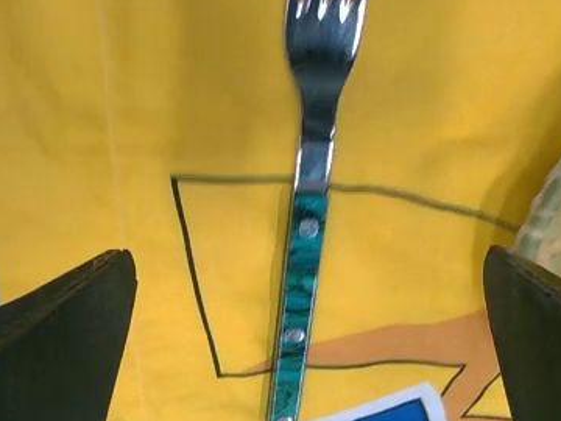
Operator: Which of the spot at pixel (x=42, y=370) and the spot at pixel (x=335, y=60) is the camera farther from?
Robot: the spot at pixel (x=335, y=60)
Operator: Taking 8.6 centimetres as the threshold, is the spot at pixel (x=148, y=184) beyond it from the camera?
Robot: yes
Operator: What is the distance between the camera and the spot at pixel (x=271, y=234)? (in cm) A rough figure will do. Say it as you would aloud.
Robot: twenty-one centimetres
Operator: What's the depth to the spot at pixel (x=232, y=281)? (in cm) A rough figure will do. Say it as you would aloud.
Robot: twenty-two centimetres
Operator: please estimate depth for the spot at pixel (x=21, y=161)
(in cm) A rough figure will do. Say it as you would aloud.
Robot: nineteen centimetres
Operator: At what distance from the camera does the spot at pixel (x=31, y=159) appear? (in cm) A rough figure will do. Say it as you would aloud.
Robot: nineteen centimetres
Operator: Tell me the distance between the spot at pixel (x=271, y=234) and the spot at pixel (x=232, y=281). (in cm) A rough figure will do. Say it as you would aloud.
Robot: two centimetres
